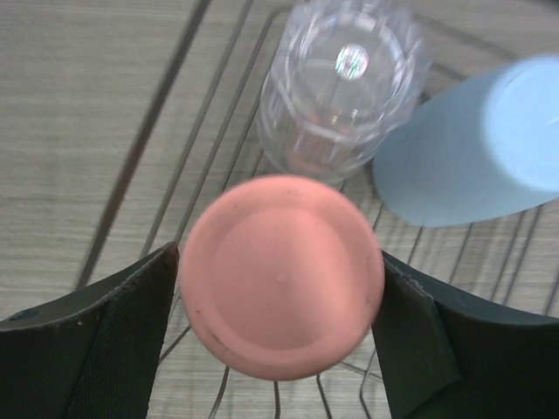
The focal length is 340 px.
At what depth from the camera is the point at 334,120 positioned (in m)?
0.143

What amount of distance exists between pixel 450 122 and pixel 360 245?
81 mm

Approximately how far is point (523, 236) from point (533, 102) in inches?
6.51

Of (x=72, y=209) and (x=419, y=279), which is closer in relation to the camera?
(x=419, y=279)

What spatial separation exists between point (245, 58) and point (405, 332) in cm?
22.3

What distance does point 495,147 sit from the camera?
0.410 feet

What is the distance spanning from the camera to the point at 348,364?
24.6 cm

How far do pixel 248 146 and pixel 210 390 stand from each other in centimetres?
17.9

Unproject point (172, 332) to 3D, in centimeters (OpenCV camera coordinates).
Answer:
(-7.8, 8.7, 24.7)

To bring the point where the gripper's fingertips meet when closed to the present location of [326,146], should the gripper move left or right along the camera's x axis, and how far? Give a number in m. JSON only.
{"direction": "right", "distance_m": 0.024}

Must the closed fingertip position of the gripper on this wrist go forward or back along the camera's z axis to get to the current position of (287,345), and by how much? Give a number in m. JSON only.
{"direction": "back", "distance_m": 0.053}

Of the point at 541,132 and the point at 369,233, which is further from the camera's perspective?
the point at 541,132

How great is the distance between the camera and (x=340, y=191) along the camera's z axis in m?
0.249

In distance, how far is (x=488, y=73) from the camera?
0.132m

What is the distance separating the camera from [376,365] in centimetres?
24.6

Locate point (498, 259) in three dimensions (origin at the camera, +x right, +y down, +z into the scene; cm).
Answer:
(16.0, 3.6, 24.9)

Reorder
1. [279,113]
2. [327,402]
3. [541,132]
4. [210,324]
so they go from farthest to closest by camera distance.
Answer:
[327,402]
[279,113]
[541,132]
[210,324]

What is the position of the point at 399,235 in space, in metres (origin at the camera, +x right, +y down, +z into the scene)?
(0.087, 0.017, 0.249)

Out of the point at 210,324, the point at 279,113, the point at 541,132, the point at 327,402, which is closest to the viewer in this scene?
the point at 210,324

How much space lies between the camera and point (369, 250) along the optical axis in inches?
3.88

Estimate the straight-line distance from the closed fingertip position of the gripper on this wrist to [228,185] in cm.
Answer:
11.3

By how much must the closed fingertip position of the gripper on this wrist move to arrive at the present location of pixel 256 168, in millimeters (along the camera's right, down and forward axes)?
(-14, -50, 101)

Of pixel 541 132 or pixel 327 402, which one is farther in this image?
pixel 327 402

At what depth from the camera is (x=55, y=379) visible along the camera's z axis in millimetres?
65

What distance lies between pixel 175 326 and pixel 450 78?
274 millimetres

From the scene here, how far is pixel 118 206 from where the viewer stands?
0.818 feet

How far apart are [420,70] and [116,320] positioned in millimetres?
146
